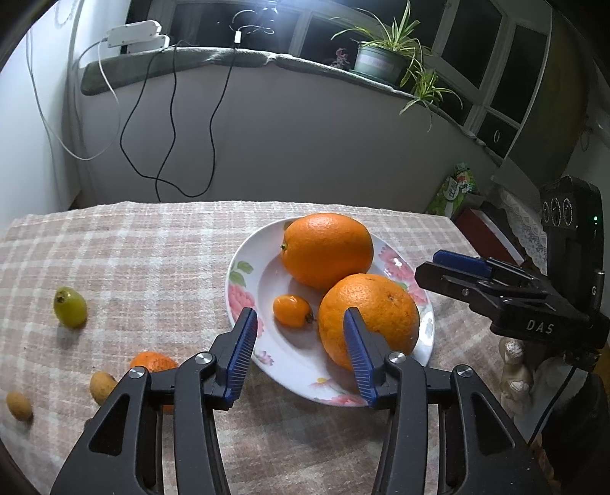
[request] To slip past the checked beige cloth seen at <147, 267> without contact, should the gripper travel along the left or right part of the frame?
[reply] right
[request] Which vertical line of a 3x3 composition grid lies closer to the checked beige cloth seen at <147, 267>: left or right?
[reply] left
